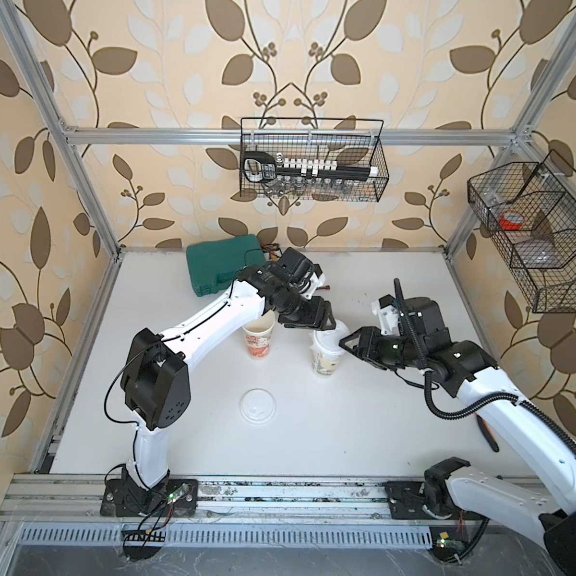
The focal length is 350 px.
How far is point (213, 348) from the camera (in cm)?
55.9
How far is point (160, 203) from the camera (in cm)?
113.1
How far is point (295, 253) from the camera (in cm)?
67.4
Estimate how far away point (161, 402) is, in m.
0.49
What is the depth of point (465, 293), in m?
1.18
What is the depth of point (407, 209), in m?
1.14
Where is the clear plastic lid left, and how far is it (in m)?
(258, 406), 0.877 m
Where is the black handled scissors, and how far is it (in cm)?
(258, 166), 86.2 cm
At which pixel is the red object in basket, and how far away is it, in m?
(512, 221), 0.827 m
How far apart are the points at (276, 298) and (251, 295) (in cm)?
5.3
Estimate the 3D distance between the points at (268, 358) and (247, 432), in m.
0.20
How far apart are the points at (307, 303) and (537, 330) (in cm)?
62.6
